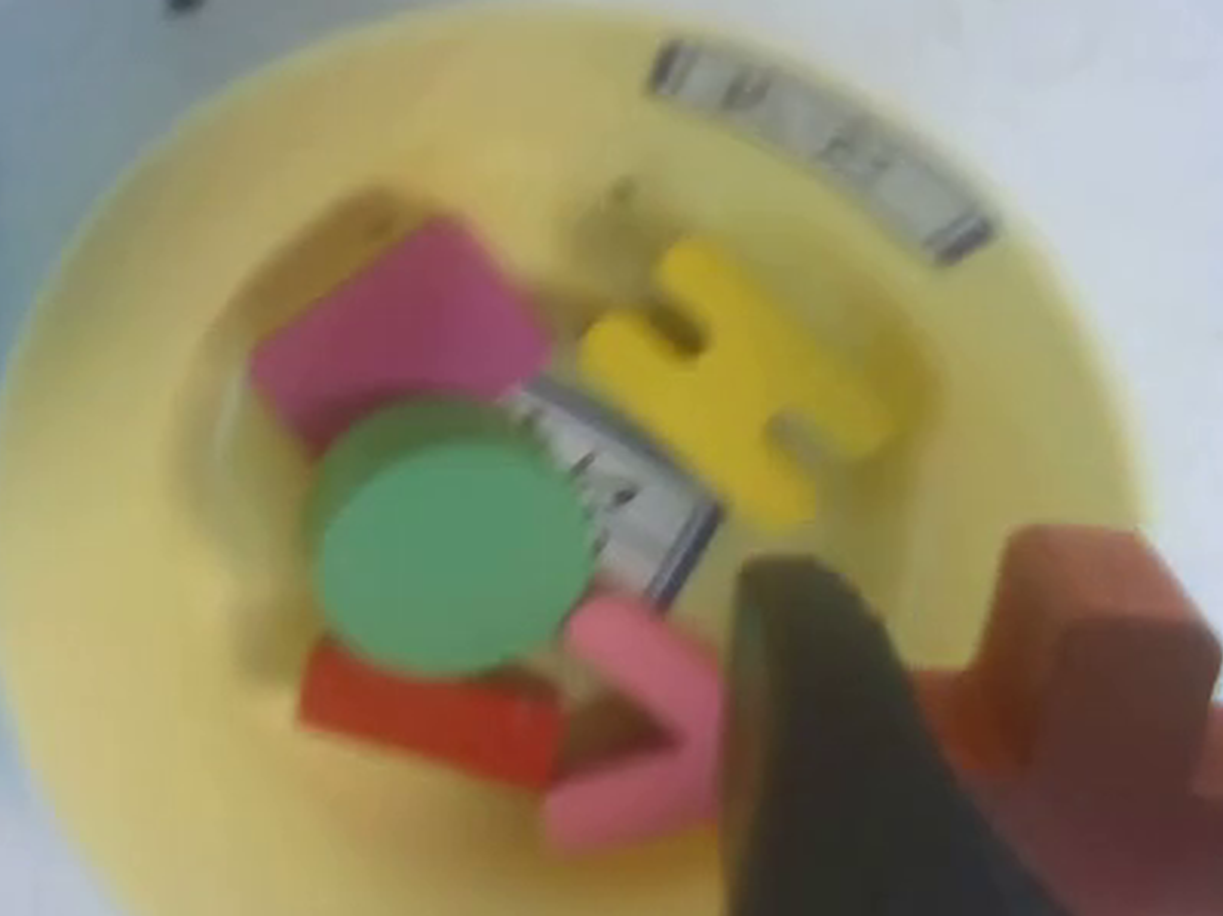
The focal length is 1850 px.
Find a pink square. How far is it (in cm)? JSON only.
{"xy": [427, 320], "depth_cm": 22.0}
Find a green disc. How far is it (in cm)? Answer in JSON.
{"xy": [455, 540], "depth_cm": 21.3}
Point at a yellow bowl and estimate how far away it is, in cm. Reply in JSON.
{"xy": [372, 896], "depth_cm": 22.1}
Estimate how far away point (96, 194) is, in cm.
23.8
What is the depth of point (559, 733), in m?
0.229
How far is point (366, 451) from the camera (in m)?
0.215
